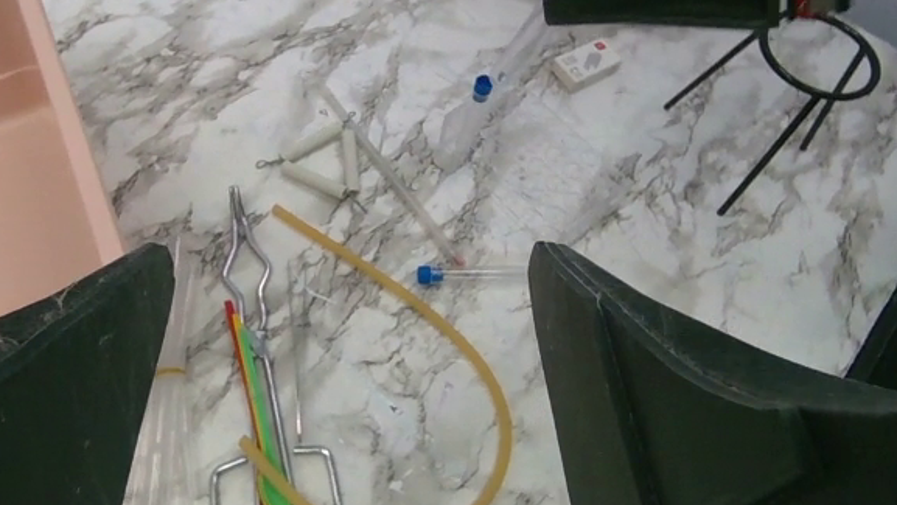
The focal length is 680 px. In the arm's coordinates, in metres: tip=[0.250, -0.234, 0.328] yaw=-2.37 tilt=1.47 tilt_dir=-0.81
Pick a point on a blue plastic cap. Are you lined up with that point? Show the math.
Blue plastic cap: at (484, 86)
Where the gripper would land if it went straight down: (341, 494)
Gap right in the picture: about 0.093 m
Gap up in the picture: about 0.250 m
Picture right, in the arm's axes = (cos(yaw), sin(yaw)) = (cos(-2.37), sin(-2.37)) = (-0.717, -0.697)
Picture up, in the arm's axes = (-sin(yaw), cos(yaw)) = (0.697, -0.717)
Move = gap right * picture right + gap up * picture up = 0.093 * (-0.717, -0.697) + 0.250 * (0.697, -0.717) = (0.108, -0.244) m
Goal = tip + move = (0.250, -0.234) + (0.108, -0.244) = (0.358, -0.478) m
Length of the move = sqrt(0.108^2 + (-0.244)^2) = 0.267 m
Lined up (within 0.02 m)? 0.267 >= 0.02, so no
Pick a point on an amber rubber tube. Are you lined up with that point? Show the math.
Amber rubber tube: at (286, 218)
Where the gripper would land if it went straight down: (341, 494)
Gap right in the picture: about -0.045 m
Gap up in the picture: about 0.189 m
Picture right, in the arm's axes = (cos(yaw), sin(yaw)) = (cos(-2.37), sin(-2.37)) = (-0.717, -0.697)
Picture up, in the arm's axes = (-sin(yaw), cos(yaw)) = (0.697, -0.717)
Move = gap right * picture right + gap up * picture up = -0.045 * (-0.717, -0.697) + 0.189 * (0.697, -0.717) = (0.164, -0.104) m
Goal = tip + move = (0.250, -0.234) + (0.164, -0.104) = (0.414, -0.338) m
Length of the move = sqrt(0.164^2 + (-0.104)^2) = 0.194 m
Lined up (within 0.02 m)? 0.194 >= 0.02, so no
